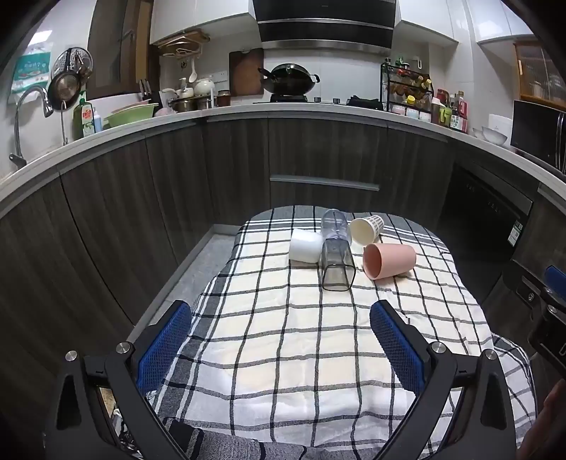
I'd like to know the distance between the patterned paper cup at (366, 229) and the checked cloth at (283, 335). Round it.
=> 0.32 metres
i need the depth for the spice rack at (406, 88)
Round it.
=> 0.98 metres
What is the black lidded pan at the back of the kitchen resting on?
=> The stove
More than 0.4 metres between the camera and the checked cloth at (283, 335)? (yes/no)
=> No
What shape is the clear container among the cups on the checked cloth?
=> It is a tall, narrow cylinder.
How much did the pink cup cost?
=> The photo can't tell us what the pink cup cost.
